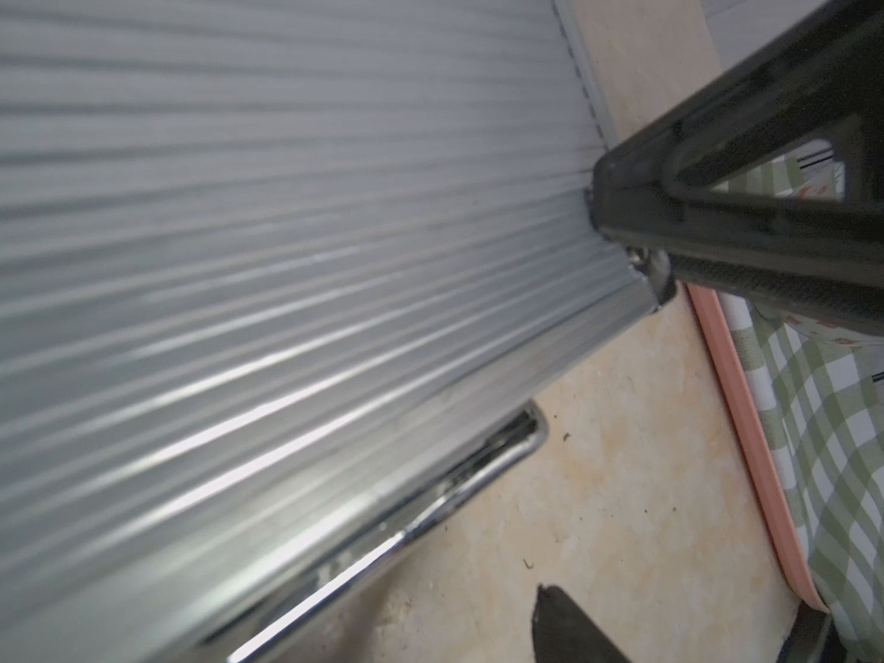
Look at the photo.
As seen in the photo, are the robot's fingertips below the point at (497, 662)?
no
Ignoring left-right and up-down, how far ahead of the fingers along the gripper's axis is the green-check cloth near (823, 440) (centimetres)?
18.8 centimetres
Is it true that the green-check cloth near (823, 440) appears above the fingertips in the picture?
yes
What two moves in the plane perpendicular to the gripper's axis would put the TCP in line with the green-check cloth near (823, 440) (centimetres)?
33.7 centimetres to the right, 9.8 centimetres down
